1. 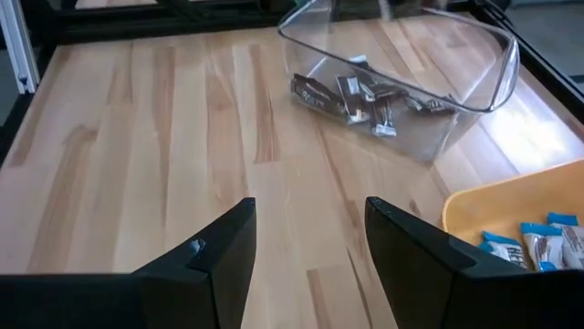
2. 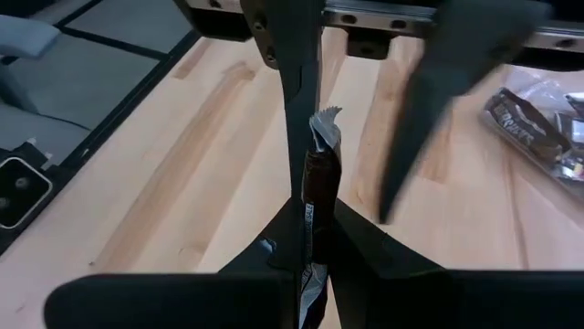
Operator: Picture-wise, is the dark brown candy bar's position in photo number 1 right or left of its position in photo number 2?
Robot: Left.
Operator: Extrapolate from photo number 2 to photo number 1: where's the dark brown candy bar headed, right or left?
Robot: Left.
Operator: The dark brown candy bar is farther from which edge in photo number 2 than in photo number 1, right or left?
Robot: Left.
